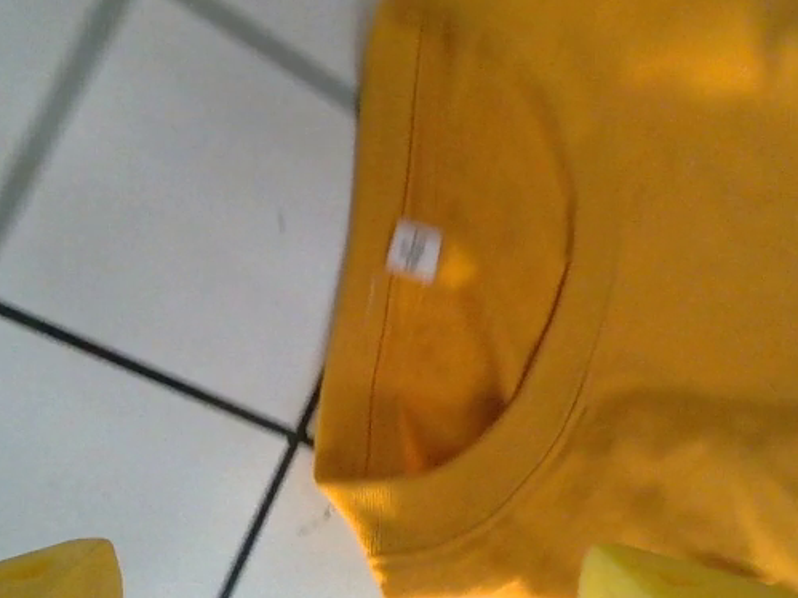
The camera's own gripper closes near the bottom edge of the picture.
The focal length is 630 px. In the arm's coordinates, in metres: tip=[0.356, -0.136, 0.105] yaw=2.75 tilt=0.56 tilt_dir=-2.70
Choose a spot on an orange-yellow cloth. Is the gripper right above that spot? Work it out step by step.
Orange-yellow cloth: pixel (619, 131)
Going straight down, the gripper lands at: (217, 441)
Error right in the image ≈ 0.143 m
Error up in the image ≈ 0.101 m
Image right, in the arm's axes = (cos(yaw), sin(yaw)) = (cos(2.75), sin(2.75)) = (-0.924, 0.382)
Image up, in the arm's axes = (-sin(yaw), cos(yaw)) = (-0.382, -0.924)
Move = error right × image right + error up × image up = 0.143 × (-0.924, 0.382) + 0.101 × (-0.382, -0.924) = (-0.171, -0.039) m
New position = tip + move = (0.356, -0.136) + (-0.171, -0.039) = (0.185, -0.175) m
Length of the move = √((-0.171)² + (-0.039)²) = 0.175 m
Lined up (within 0.02 m)? 0.175 ≥ 0.02, so no
